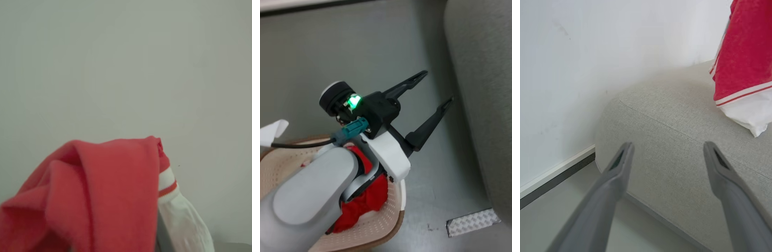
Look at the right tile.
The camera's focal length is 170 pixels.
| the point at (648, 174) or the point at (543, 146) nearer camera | the point at (648, 174) |
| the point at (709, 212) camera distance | 12.1 inches |
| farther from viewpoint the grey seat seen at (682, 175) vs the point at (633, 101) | the point at (633, 101) |
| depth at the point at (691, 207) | 12.9 inches |
